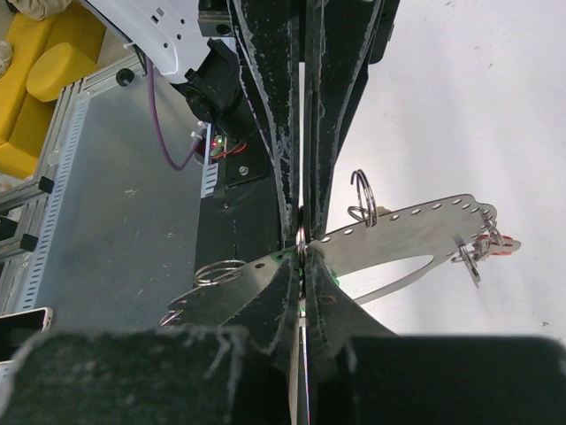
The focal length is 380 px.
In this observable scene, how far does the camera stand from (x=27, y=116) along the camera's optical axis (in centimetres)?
225.0

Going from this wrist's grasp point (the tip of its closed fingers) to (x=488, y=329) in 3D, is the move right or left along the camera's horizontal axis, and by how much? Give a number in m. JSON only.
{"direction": "right", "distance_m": 0.182}

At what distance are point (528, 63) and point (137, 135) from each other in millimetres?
638

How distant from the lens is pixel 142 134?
72.8 cm

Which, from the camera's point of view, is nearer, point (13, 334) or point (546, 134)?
point (546, 134)

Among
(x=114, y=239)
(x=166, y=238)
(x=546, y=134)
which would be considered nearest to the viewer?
(x=546, y=134)

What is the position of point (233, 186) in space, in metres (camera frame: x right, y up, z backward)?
(-0.071, 0.038, -0.559)

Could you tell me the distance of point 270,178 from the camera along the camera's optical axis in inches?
21.10

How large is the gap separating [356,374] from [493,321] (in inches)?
14.65

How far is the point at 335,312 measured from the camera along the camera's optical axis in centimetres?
8.7

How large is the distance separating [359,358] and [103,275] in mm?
656

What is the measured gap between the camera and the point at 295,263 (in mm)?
128

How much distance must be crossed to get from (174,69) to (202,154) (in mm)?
168

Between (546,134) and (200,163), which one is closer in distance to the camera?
(546,134)

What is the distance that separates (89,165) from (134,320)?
1.220 ft

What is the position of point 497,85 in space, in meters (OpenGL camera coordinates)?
(0.253, 0.150, -0.434)

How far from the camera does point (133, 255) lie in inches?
23.71

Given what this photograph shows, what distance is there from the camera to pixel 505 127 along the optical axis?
1.341ft

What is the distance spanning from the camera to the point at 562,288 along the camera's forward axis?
1.063 feet

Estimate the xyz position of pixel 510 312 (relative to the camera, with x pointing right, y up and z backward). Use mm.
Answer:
(209, -91, -336)

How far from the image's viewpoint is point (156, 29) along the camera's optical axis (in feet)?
1.461

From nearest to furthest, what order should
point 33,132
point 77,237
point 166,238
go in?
point 166,238 < point 77,237 < point 33,132

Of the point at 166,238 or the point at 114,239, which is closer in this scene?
the point at 166,238

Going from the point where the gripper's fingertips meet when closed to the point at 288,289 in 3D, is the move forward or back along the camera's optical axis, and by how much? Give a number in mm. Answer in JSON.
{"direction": "back", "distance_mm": 46}

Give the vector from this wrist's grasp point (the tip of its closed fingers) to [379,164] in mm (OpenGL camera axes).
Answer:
(112, 78, -316)

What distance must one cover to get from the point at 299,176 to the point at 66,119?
93.2 centimetres

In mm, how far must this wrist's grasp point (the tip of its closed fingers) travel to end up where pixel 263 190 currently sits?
388
